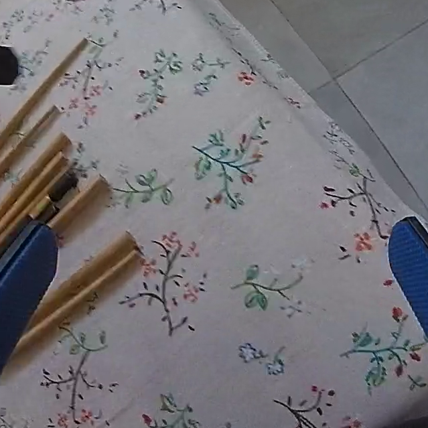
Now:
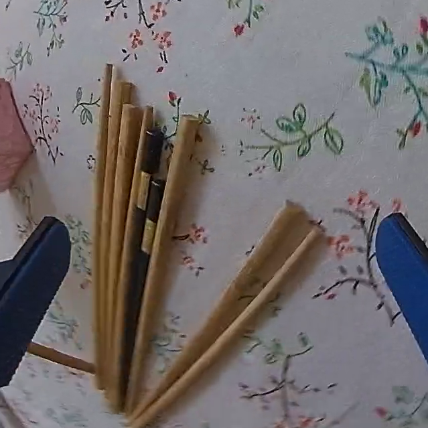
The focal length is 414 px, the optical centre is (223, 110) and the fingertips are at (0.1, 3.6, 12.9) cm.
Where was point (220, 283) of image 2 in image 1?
[59, 279]
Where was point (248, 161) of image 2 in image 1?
[110, 198]
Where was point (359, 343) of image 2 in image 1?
[143, 347]
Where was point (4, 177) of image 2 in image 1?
out of view
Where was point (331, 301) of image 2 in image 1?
[131, 309]
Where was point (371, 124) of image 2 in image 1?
[192, 191]
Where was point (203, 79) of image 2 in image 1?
[104, 140]
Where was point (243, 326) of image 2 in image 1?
[62, 317]
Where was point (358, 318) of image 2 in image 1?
[146, 326]
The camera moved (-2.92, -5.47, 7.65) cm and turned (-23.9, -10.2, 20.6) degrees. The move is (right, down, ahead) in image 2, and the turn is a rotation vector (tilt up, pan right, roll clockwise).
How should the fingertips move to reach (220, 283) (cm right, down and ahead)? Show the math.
Same point in image 1: (59, 279)
Lens distortion: too large to triangulate
Depth by eye ~ 17.4 cm
Right of the camera ~ -0.1 cm
Down from the camera ~ 7.8 cm
Offset = (right, down, depth) - fingertips = (-0.1, 7.8, 17.4) - (0.1, 3.6, 12.9) = (-0.2, 4.2, 4.5) cm
If I closed now, would that point be between the fingertips? no
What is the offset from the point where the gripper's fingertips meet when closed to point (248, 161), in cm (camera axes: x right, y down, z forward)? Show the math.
Same point in image 1: (110, 198)
Lens distortion: small
Without the rotation = (110, 198) rotated by (23.9, 10.2, -20.6) degrees = (193, 46)
Disparity in y = 46 - 161 = -115 px
Pixels from centre = 46 - 110 = -64 px
Depth = (focal length * move down - pixels from centre * move ahead) / disparity = (414 * (-5.47) - (-64) * 7.65) / (-115) = (-2264.58 - (-489.6)) / (-115) = -1774.98 / (-115) = 15.4 cm
Right of the camera = (x - centre x) * depth / focal length = (248 - 223) * 15.4 / 414 = 0.9 cm
Down from the camera = (y - centre y) * depth / focal length = (161 - 110) * 15.4 / 414 = 1.9 cm
Offset = (right, down, depth) - fingertips = (0.9, 1.9, 15.4) - (0.1, 3.6, 12.9) = (0.8, -1.7, 2.5) cm
If I closed now, would that point be between the fingertips? no
